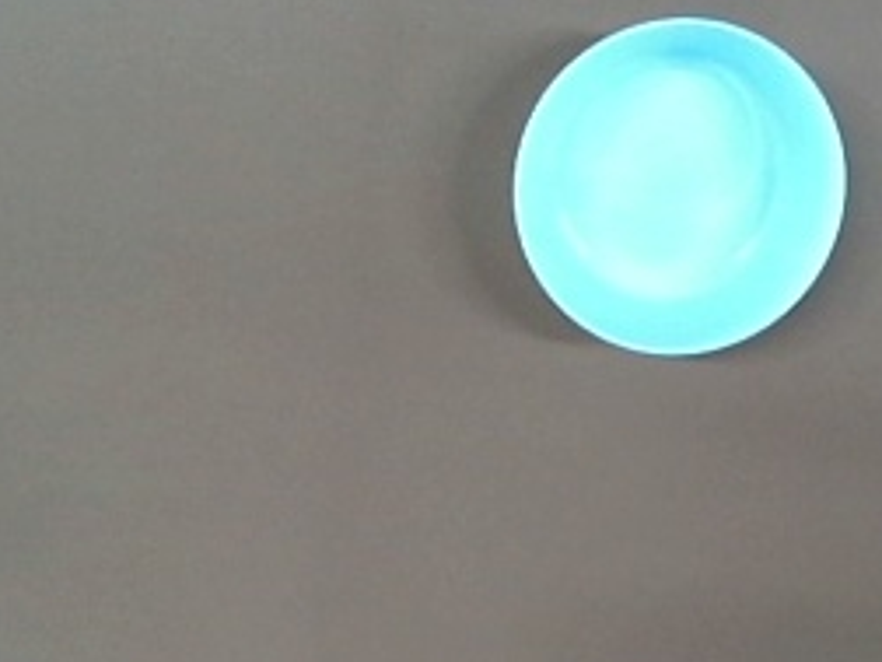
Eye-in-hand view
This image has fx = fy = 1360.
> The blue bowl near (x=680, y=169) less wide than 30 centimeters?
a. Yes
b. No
a
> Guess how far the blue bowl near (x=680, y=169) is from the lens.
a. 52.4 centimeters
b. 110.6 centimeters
a
